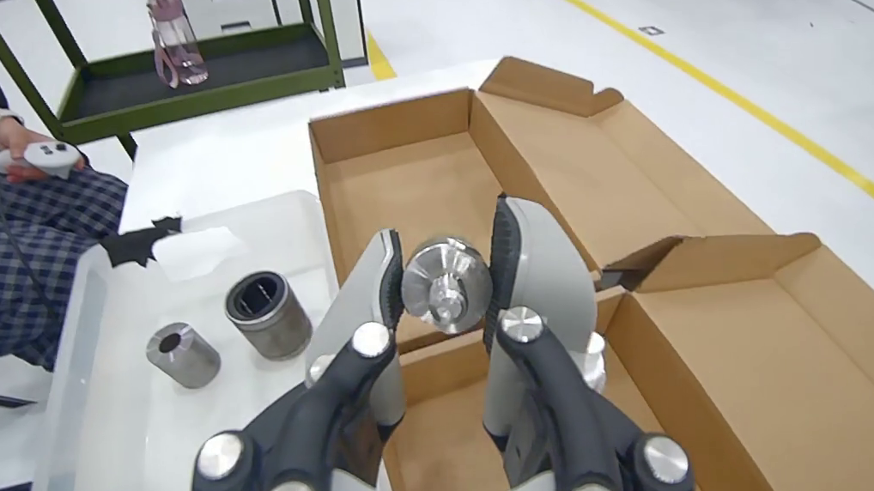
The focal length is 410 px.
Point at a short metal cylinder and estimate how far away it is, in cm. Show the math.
Location: (185, 353)
Edge pixels: (156, 331), (209, 381)
Apparent size = sqrt((209 - 156)^2 + (381 - 331)^2) = 73 px
True size ≈ 6.1 cm
Depth = focal length * true size / apparent size = 410 * 6.1 / 73 = 34.3 cm
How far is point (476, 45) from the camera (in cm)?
213.7
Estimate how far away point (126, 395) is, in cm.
35.0
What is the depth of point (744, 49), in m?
2.19
